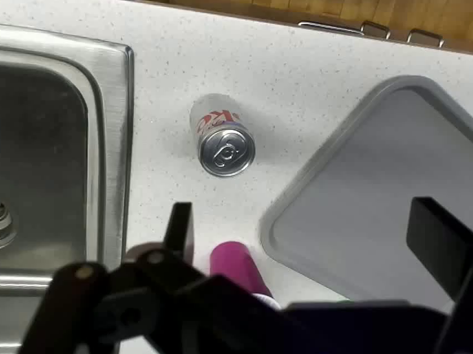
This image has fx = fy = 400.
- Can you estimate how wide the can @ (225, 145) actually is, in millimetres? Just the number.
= 49
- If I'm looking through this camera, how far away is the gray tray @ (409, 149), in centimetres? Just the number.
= 53.5
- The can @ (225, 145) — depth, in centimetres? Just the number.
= 37.0
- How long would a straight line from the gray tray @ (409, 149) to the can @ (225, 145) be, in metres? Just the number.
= 0.295
